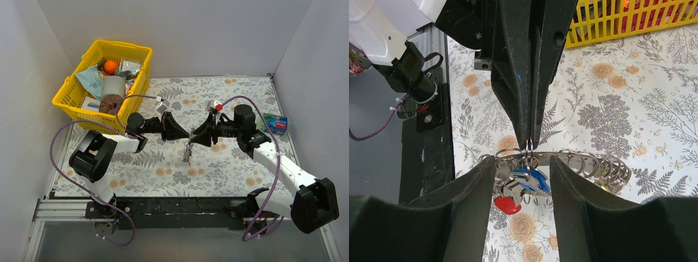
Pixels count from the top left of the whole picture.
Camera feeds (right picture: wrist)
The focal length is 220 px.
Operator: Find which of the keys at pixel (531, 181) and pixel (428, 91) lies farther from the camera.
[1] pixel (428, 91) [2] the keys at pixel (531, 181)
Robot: 1
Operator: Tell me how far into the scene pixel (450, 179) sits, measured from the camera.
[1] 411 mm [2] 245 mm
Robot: 1
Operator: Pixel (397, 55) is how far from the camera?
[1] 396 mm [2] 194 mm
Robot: 1
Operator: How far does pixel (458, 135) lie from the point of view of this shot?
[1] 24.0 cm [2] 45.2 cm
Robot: 2
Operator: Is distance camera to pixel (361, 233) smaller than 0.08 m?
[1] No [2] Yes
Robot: 2
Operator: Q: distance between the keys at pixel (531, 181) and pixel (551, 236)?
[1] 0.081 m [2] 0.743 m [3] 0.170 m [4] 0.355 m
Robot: 3
